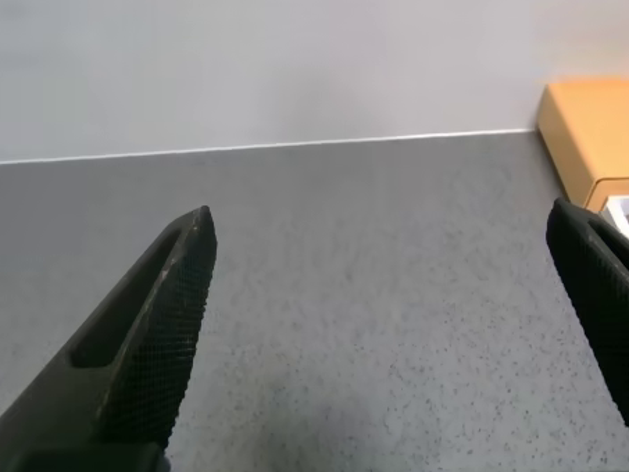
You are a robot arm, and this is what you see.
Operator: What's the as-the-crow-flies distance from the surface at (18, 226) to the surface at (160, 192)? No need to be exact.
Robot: About 211 millimeters
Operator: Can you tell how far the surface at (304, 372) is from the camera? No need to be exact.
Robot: About 464 millimeters
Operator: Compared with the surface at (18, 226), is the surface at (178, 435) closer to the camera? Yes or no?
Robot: Yes
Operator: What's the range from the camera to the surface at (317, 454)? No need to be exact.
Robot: About 406 millimeters
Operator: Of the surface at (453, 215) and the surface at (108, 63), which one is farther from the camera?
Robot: The surface at (108, 63)
